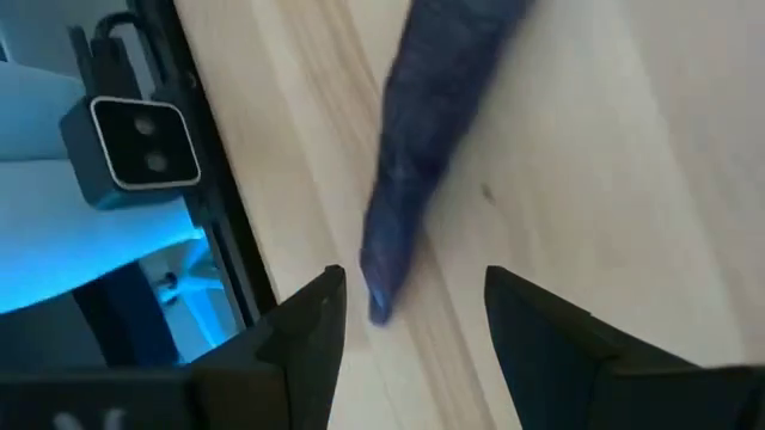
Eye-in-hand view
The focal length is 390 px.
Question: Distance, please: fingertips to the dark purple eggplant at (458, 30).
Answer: ~3.3 inches

